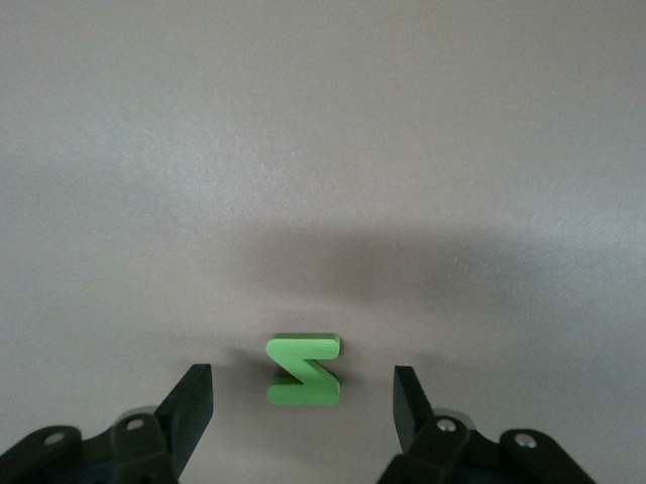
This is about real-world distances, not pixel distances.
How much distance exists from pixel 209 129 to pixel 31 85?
81 millimetres

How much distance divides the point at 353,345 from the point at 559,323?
93 mm

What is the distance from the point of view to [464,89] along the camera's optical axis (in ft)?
0.553

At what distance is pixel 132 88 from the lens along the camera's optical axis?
0.171 m

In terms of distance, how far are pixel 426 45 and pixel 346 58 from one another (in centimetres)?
3.5

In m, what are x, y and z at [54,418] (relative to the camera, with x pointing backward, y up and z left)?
(-0.181, -0.081, 0.127)

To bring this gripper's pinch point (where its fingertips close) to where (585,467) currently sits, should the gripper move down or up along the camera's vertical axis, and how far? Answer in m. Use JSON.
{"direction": "down", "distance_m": 0.040}

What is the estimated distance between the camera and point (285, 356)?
0.171m

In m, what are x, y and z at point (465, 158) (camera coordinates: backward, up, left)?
(-0.171, 0.038, -0.061)

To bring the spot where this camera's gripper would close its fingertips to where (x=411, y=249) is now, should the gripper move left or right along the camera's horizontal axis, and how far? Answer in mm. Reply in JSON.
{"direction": "right", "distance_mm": 48}

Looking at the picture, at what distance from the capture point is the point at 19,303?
0.178m

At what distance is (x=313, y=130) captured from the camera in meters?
0.171

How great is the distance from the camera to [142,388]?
0.589 ft

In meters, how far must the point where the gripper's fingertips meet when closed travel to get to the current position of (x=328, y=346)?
0.023

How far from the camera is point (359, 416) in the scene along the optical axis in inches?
7.06

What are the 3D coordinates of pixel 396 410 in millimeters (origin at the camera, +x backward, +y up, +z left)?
(-148, -63, -27)

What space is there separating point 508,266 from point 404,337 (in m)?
0.056

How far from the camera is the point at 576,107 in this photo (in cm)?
16.9

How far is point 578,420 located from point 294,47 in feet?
0.692

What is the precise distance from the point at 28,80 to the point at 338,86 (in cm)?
13.7

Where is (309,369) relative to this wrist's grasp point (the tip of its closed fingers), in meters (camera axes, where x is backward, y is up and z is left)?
(-0.007, 0.008, -0.003)

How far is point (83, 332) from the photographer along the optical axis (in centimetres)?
17.8
